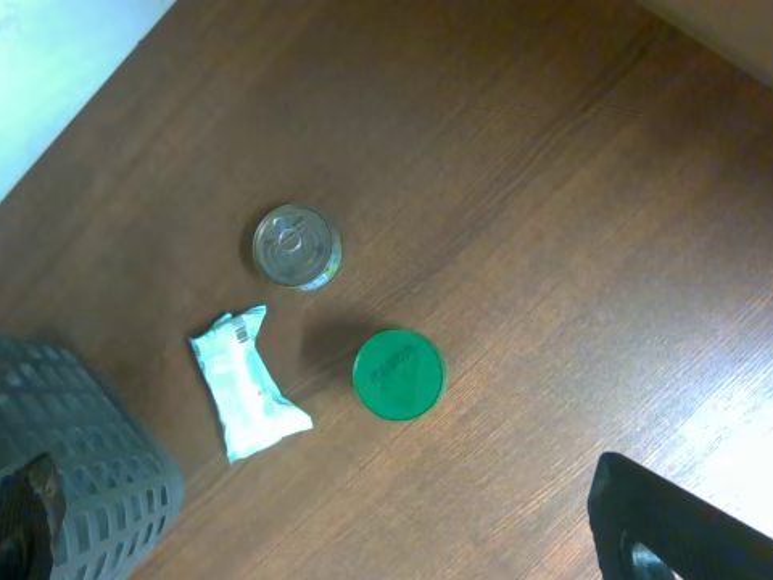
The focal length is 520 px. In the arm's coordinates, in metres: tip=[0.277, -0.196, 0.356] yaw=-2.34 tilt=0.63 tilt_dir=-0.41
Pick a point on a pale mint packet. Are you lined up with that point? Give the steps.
Pale mint packet: pixel (260, 418)
Going straight down, the gripper lands at: (431, 400)
Offset right in the picture ≈ -0.150 m
Offset up in the picture ≈ -0.020 m
Picture right, in the arm's axes = (cos(yaw), sin(yaw)) = (cos(-2.34), sin(-2.34)) = (-0.696, -0.718)
Picture up, in the arm's axes = (-sin(yaw), cos(yaw)) = (0.718, -0.696)
Move = offset right × picture right + offset up × picture up = -0.150 × (-0.696, -0.718) + (-0.020) × (0.718, -0.696) = (0.090, 0.122) m
Target = tip + move = (0.277, -0.196) + (0.090, 0.122) = (0.367, -0.074) m
Length of the move = √(0.090² + 0.122²) = 0.152 m
Lined up (within 0.02 m)? 0.152 ≥ 0.02, so no
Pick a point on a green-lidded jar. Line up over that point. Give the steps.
Green-lidded jar: pixel (400, 376)
Going straight down, the gripper lands at: (431, 400)
Offset right in the picture ≈ -0.022 m
Offset up in the picture ≈ 0.017 m
Picture right, in the arm's axes = (cos(yaw), sin(yaw)) = (cos(-2.34), sin(-2.34)) = (-0.696, -0.718)
Picture up, in the arm's axes = (-sin(yaw), cos(yaw)) = (0.718, -0.696)
Move = offset right × picture right + offset up × picture up = -0.022 × (-0.696, -0.718) + 0.017 × (0.718, -0.696) = (0.028, 0.004) m
Target = tip + move = (0.277, -0.196) + (0.028, 0.004) = (0.305, -0.192) m
Length of the move = √(0.028² + 0.004²) = 0.028 m
Lined up to begin with (within 0.02 m)? 0.028 ≥ 0.02, so no
